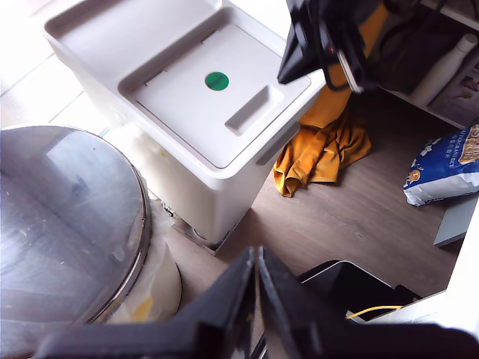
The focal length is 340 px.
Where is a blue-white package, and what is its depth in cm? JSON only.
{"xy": [444, 170], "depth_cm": 109.9}
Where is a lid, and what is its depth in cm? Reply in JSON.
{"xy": [73, 212], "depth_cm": 40.8}
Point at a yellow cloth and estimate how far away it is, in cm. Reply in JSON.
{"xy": [326, 143], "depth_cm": 127.3}
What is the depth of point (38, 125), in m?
0.453
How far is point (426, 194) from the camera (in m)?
1.185
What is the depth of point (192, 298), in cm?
101.4
